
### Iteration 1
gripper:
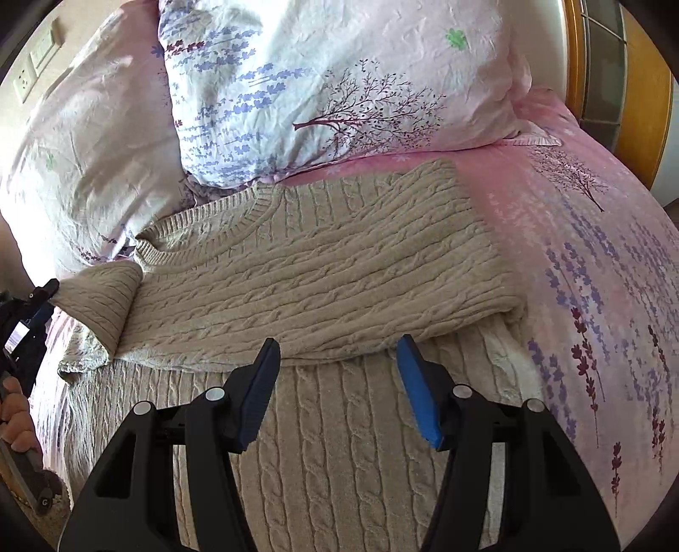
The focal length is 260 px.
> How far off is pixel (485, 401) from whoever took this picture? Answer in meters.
0.067m
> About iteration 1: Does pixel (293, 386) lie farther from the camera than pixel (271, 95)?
no
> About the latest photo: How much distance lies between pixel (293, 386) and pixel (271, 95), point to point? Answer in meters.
0.236m

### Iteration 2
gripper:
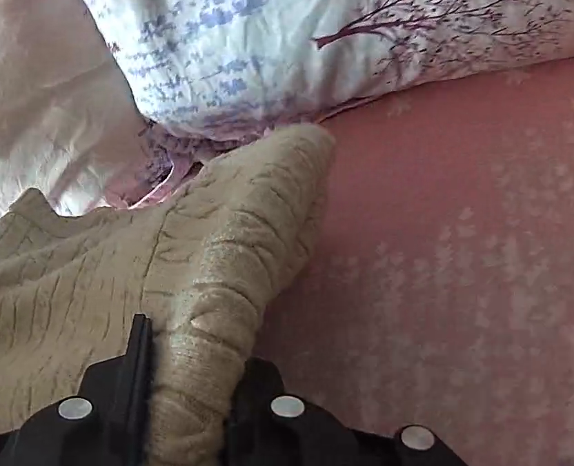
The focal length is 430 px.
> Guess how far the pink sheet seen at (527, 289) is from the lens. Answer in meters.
0.152m
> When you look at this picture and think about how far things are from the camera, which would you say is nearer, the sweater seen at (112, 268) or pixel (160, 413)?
pixel (160, 413)
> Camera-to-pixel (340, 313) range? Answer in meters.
0.195m
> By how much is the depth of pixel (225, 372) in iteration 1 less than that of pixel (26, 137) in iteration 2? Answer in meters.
0.126m
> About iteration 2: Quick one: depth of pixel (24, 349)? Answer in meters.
0.146m
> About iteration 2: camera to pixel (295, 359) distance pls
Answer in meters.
0.191m
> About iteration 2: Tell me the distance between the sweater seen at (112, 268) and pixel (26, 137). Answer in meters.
0.209m
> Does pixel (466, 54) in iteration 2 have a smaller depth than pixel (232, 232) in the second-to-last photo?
yes
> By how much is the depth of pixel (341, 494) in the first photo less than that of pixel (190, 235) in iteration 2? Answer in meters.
0.050m
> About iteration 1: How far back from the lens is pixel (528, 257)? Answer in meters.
0.155m
